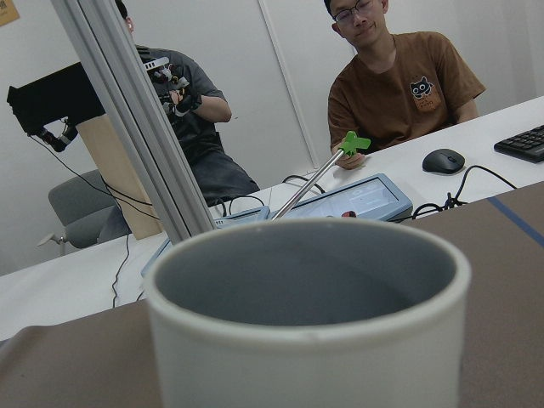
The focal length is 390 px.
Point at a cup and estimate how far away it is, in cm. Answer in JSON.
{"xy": [310, 312], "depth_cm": 14.4}
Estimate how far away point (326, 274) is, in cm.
14.2
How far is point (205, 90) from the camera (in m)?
1.610
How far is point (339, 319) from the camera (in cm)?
14.2
